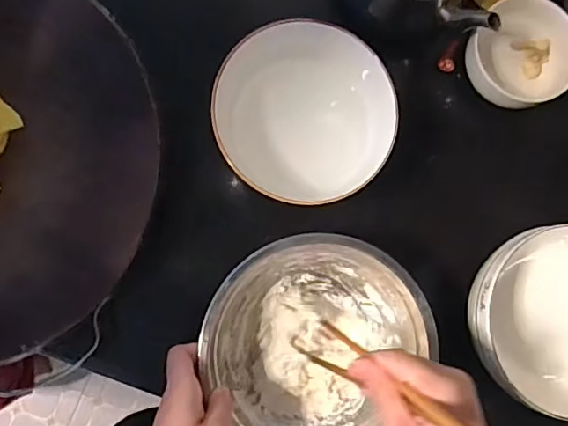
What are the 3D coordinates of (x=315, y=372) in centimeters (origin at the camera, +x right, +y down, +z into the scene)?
(2.9, 14.4, 49.3)

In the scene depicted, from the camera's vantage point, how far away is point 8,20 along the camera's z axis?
482 millimetres

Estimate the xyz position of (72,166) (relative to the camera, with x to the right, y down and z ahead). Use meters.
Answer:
(-0.183, -0.040, 0.484)

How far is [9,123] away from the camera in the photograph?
45.6 centimetres

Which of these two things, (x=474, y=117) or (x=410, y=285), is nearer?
(x=410, y=285)

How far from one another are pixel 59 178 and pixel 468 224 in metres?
0.405

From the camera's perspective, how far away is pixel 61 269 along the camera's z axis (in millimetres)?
474

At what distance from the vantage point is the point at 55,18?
0.485 metres

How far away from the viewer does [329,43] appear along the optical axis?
475mm

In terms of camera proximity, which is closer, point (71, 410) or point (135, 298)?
point (135, 298)

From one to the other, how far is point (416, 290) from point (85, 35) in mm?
361

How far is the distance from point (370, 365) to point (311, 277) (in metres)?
0.158

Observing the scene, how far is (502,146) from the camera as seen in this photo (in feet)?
1.914

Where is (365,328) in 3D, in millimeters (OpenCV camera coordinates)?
(77, 109, 516)

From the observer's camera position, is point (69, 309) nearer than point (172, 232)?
Yes

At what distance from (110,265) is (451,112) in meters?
0.388

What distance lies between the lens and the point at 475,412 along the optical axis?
13.64 inches

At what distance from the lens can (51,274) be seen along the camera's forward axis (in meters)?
0.474

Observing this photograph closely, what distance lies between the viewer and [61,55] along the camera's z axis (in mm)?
488

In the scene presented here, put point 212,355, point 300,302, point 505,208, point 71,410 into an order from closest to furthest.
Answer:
point 212,355 → point 300,302 → point 505,208 → point 71,410

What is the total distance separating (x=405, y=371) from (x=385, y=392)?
0.070ft

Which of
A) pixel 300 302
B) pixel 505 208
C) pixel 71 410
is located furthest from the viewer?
pixel 71 410

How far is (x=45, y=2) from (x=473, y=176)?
44.7 cm
